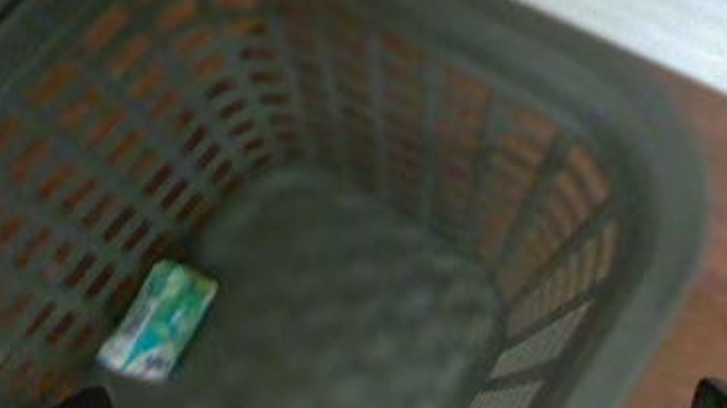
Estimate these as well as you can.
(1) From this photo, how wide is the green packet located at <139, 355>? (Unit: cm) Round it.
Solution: about 5 centimeters
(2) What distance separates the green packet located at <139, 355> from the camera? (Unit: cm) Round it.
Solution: about 42 centimeters
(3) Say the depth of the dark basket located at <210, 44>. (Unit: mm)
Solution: about 363 millimeters
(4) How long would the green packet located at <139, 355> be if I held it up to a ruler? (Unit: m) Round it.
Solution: about 0.08 meters
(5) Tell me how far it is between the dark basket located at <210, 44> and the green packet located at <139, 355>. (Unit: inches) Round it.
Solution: about 8 inches
